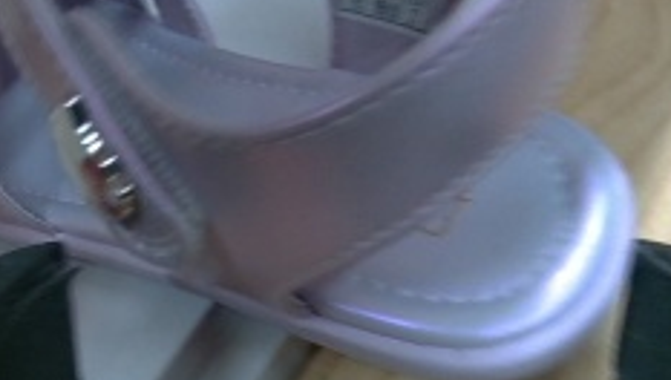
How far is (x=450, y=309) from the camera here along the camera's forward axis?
0.11 m

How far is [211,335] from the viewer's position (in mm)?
126

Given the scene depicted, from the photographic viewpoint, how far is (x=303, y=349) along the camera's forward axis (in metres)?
0.12

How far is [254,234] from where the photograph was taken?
0.09m

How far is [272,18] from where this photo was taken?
6.88 inches

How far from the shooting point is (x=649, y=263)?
86mm

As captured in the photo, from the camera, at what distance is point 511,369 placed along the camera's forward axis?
4.10 inches

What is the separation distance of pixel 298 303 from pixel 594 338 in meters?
0.06

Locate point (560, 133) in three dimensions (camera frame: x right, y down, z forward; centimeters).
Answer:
(3.9, -1.0, 11.4)

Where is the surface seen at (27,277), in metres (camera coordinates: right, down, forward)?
(-0.039, 0.011, 0.076)

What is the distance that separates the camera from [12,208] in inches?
4.82

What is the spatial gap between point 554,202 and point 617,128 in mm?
51

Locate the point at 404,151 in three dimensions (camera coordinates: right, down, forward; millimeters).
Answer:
(8, -4, 73)

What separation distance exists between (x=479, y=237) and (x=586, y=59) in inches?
3.02

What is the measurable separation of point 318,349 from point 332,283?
0.02 m

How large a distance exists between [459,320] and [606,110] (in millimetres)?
70

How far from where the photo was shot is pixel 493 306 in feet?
0.35

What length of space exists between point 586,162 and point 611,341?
0.03m
